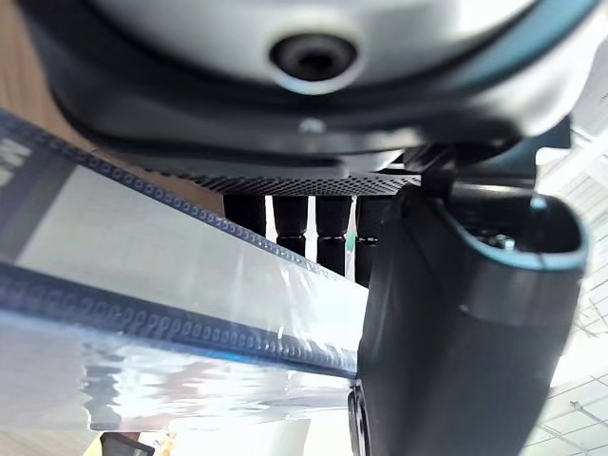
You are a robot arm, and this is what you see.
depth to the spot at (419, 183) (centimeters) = 9.1
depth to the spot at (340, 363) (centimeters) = 8.9
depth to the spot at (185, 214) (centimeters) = 7.3
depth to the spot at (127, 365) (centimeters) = 6.5
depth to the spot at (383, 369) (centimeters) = 6.8
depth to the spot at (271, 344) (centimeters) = 7.4
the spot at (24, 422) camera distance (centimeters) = 11.8
